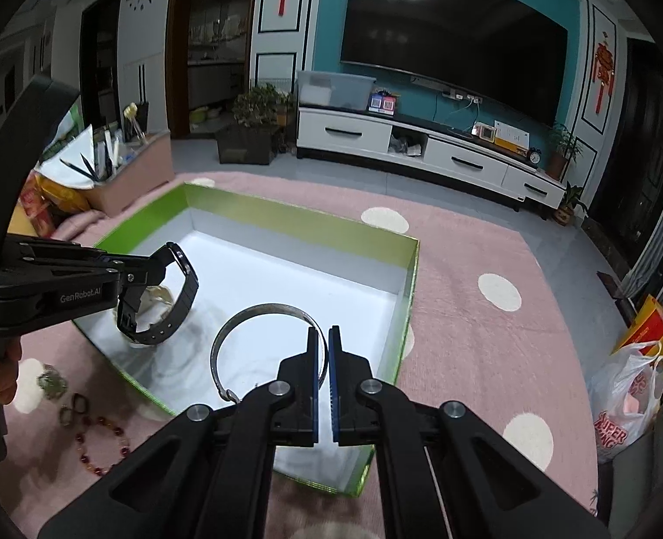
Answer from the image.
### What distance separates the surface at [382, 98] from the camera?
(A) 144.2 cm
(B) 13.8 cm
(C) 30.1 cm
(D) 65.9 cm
A

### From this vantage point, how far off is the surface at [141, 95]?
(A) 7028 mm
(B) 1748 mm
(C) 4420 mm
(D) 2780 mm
B

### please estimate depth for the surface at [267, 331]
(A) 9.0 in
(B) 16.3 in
A

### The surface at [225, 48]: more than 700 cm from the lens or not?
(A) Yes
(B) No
B

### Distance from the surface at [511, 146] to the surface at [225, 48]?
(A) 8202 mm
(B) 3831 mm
B

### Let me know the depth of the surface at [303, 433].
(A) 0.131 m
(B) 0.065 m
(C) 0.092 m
B

